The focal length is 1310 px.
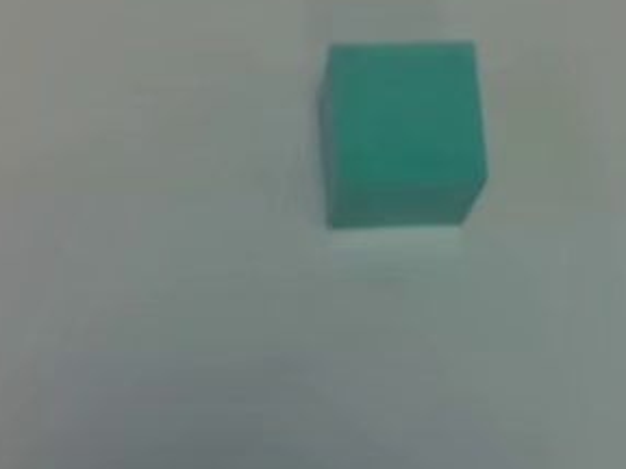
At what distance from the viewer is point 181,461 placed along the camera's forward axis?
13.45 inches

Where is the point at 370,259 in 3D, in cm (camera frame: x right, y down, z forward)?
(1.6, 0.7, 36.4)

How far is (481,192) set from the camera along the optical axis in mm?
345

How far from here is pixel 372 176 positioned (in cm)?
33.6

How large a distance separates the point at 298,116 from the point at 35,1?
7.9 centimetres

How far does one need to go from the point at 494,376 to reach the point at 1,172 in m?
0.144

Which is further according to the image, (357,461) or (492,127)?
(492,127)

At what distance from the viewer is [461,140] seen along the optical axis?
33.9 centimetres

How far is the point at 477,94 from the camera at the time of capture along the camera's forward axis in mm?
344

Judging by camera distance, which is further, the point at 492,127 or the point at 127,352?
the point at 492,127

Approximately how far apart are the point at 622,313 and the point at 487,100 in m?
0.073

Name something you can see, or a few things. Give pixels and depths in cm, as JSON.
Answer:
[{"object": "teal cube", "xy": [403, 133], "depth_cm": 33.9}]

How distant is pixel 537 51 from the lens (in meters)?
0.390

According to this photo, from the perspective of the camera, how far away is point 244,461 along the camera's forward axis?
343 mm

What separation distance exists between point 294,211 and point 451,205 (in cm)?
4.4

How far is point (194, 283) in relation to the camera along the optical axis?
0.358 m

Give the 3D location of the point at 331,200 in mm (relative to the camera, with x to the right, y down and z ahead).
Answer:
(5, -9, 357)
